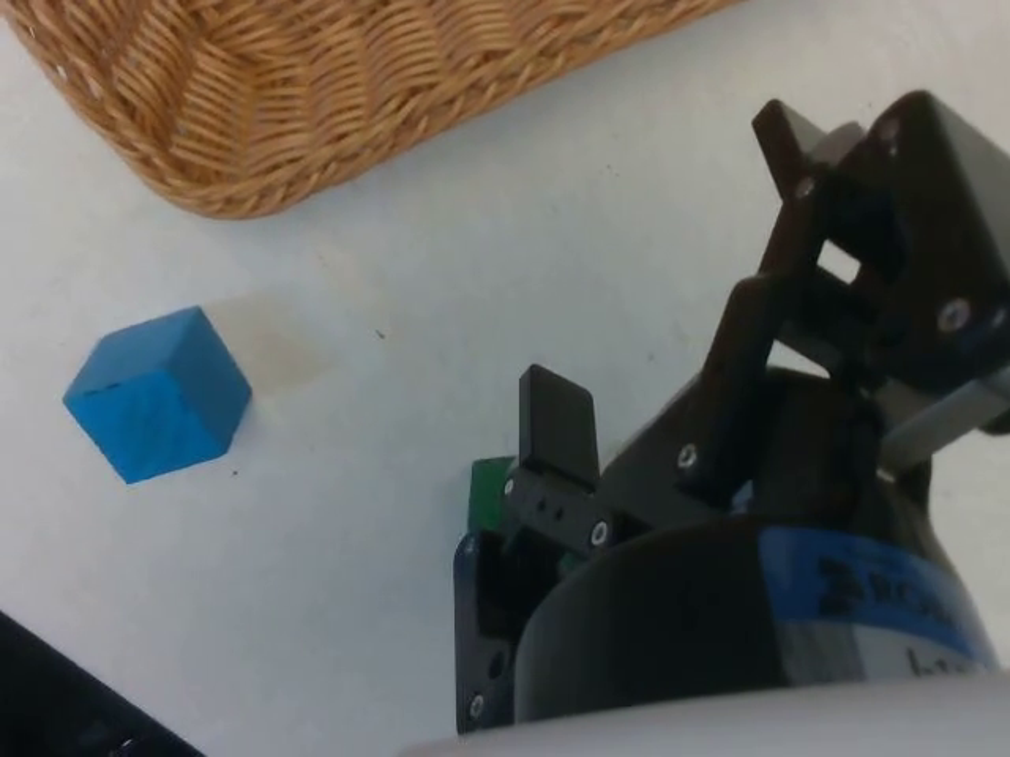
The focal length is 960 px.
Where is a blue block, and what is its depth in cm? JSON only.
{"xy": [160, 393], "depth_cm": 39.2}
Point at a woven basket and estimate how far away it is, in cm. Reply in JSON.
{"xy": [243, 106], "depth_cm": 34.9}
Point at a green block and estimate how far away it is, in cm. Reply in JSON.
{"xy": [490, 473], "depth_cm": 46.3}
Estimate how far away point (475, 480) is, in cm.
46.3
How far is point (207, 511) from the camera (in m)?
0.495
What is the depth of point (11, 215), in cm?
40.2
